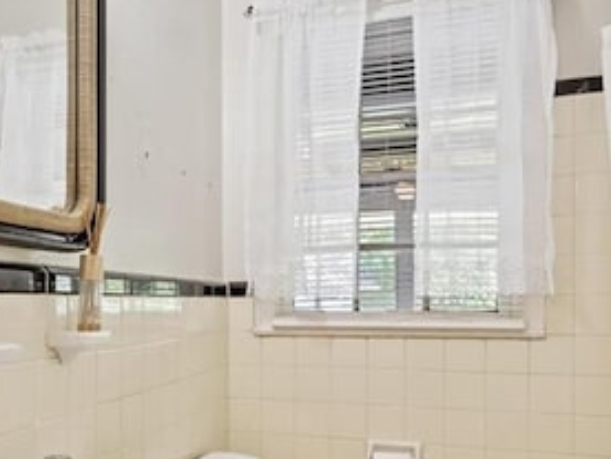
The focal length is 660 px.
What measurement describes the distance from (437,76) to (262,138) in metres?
0.55

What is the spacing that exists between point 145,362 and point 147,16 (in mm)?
876

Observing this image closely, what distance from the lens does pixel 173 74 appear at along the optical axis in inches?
73.0

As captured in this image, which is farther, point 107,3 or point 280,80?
point 280,80

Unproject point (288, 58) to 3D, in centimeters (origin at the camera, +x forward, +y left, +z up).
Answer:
(217, 7, 54)

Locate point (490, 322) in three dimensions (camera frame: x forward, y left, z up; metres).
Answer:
(2.06, -0.53, -0.28)

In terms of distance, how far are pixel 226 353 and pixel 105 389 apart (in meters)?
0.87

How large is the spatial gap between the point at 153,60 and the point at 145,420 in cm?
92

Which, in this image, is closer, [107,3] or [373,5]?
[107,3]

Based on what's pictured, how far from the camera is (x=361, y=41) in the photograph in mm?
2155

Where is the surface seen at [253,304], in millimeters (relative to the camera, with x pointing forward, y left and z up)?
(2180, 181, -252)

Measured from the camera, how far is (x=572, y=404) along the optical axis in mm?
2012

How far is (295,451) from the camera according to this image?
2.11 m

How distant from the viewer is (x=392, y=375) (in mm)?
2084

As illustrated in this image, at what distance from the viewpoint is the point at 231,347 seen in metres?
2.18

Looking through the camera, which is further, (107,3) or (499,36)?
(499,36)

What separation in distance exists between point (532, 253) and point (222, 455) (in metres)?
1.05

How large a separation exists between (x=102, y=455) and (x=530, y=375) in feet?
4.24

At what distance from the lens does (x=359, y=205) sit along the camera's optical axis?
7.04ft

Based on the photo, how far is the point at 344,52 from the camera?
2.16 metres

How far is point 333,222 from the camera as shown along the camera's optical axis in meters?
2.11
